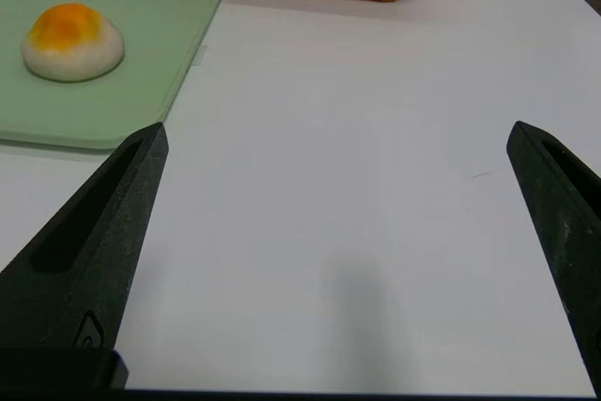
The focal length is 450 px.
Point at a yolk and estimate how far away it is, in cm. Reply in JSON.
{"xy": [65, 27], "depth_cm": 28.8}
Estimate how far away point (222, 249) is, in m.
0.213
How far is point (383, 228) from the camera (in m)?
0.231
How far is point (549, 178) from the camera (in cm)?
9.7
